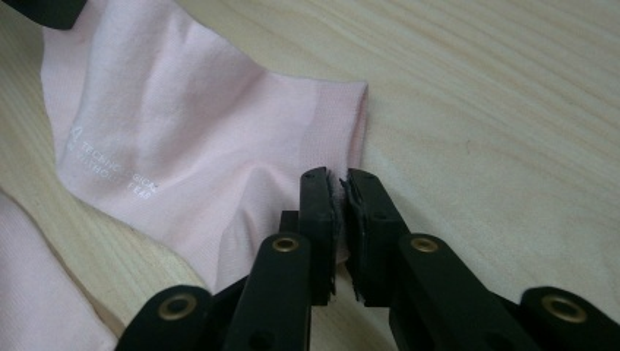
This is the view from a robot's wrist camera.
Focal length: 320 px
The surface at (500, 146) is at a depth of 0.118 metres.
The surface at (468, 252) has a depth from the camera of 0.105 metres.
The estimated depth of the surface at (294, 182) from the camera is 0.097 metres.
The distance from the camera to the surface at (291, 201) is 0.095 metres.
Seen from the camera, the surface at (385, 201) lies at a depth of 0.079 metres.
